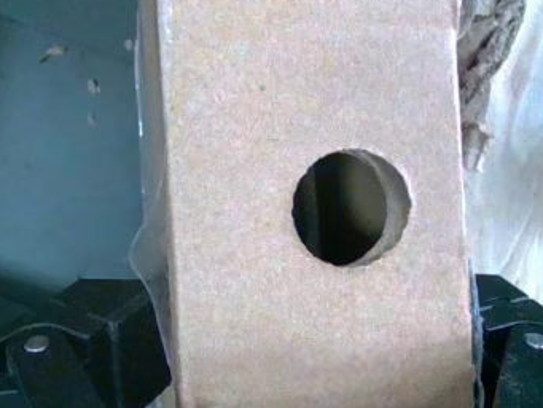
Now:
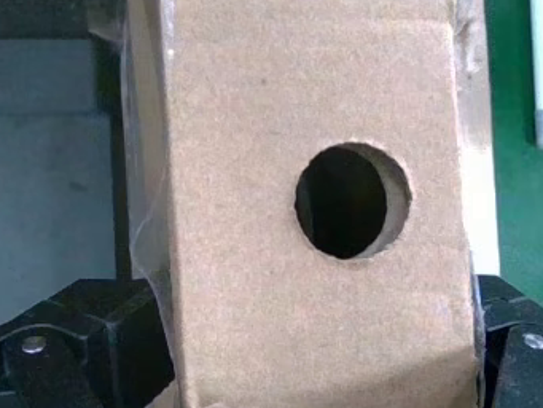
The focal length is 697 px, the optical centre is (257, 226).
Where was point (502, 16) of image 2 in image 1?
out of view
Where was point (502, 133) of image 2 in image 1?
out of view
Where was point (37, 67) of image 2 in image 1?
hidden
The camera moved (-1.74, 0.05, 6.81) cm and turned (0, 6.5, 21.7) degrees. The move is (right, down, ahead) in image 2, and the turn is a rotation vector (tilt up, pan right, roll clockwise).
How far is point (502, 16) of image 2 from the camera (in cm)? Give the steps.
Same point in image 1: out of view, so can't triangulate
Depth ≈ 112.3 cm
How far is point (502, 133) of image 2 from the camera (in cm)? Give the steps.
Same point in image 1: out of view, so can't triangulate
Depth ≈ 114.7 cm
